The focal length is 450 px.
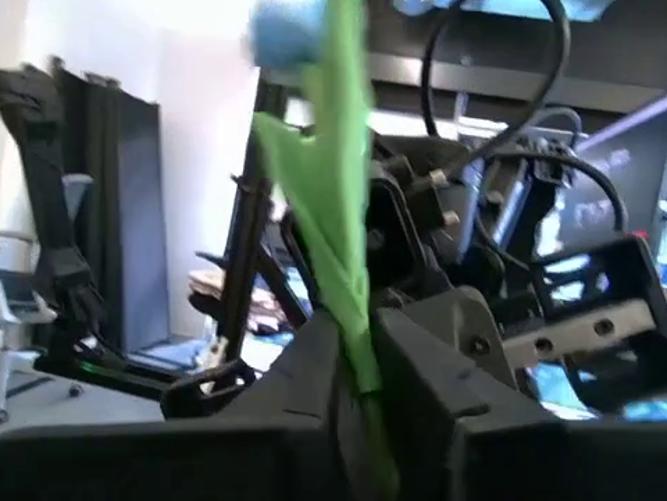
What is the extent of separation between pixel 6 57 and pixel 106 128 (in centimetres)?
58.3

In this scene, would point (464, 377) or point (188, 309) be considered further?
point (188, 309)

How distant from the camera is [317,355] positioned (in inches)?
3.11

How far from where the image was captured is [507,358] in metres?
0.14

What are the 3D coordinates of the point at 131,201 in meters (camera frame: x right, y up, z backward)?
(-1.312, 0.320, -2.888)

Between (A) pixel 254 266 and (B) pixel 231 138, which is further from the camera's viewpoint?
(B) pixel 231 138

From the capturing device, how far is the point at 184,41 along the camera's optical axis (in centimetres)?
321.6

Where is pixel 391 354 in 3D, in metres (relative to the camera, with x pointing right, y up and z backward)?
(0.011, -0.020, -0.087)

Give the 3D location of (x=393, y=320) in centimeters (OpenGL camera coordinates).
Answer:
(1.3, -1.5, -9.6)

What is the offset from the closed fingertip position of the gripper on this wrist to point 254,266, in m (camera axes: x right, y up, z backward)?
(-0.114, -0.003, -0.495)

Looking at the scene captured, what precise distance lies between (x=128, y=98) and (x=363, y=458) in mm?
3218

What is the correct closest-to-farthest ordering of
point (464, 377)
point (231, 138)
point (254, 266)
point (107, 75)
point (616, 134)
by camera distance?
point (464, 377) < point (254, 266) < point (616, 134) < point (107, 75) < point (231, 138)

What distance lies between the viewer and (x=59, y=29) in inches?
96.11

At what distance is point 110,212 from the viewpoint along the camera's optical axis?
2.74 metres

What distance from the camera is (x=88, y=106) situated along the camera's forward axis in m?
2.67

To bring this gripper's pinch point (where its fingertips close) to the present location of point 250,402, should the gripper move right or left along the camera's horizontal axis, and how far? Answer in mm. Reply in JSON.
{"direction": "left", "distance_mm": 20}

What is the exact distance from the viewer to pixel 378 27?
3142 mm

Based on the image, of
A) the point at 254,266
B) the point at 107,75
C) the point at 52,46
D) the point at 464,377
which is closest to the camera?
the point at 464,377

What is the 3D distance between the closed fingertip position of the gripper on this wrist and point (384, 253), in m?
0.07

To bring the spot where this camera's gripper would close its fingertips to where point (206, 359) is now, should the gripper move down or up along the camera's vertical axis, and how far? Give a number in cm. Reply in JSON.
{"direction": "down", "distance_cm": 12.5}

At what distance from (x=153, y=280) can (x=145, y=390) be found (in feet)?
8.89

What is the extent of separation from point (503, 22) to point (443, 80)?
56.8cm

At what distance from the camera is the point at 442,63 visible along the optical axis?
317.8cm

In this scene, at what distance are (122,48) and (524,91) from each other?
8.898ft

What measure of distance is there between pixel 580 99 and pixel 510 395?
12.067 ft

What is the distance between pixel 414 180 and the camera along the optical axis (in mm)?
211

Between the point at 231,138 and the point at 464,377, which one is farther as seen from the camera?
the point at 231,138
